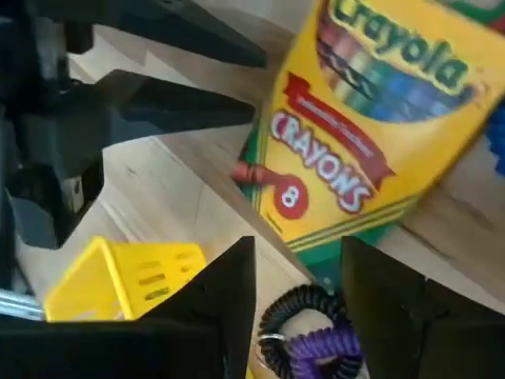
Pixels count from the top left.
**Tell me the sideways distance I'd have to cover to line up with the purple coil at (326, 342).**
Should be 10 mm to the right.

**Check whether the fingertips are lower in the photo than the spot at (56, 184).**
Yes.

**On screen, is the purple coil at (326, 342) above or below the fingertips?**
The purple coil at (326, 342) appears below the fingertips in the photo.

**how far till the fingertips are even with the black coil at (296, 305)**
Close to 26 mm.

